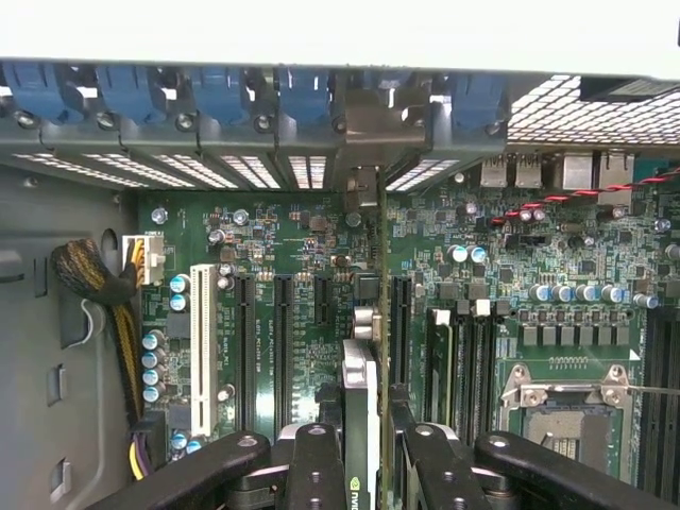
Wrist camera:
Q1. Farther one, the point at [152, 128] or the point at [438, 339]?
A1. point at [438, 339]

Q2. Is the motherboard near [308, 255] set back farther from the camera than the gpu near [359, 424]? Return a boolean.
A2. True

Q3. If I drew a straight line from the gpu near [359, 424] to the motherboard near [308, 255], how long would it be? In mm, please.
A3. 99

